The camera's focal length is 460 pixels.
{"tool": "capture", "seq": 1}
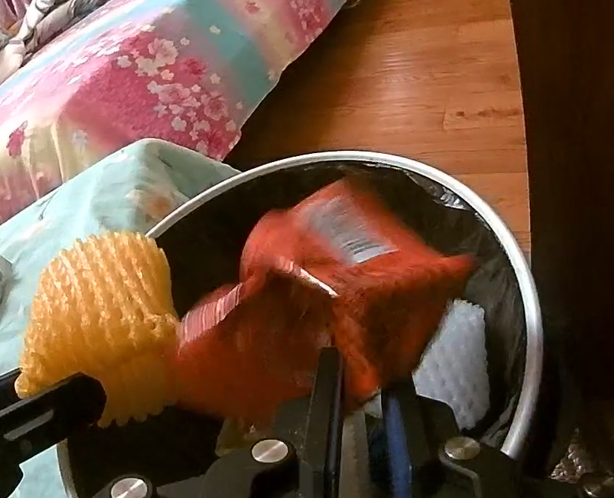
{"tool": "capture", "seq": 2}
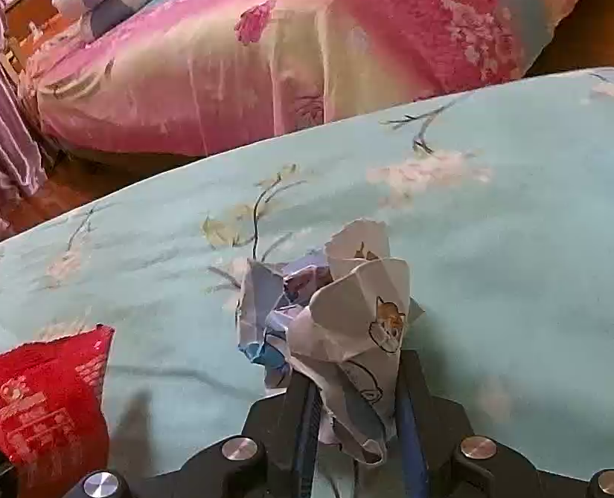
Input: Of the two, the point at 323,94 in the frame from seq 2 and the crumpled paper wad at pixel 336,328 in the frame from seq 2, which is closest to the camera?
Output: The crumpled paper wad at pixel 336,328 in the frame from seq 2
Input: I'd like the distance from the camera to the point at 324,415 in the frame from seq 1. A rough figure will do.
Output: 9 cm
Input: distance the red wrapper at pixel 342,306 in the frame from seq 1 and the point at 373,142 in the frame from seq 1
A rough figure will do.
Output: 104 cm
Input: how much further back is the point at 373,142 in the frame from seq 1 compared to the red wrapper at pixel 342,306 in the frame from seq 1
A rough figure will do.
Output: 99 cm
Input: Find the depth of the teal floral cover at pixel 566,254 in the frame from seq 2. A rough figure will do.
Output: 14 cm
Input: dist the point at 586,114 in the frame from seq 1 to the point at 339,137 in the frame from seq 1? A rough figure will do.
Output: 93 cm
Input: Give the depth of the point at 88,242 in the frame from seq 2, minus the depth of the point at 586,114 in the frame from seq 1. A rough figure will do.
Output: 6 cm
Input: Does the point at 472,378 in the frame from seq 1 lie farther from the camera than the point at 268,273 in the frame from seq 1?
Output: Yes
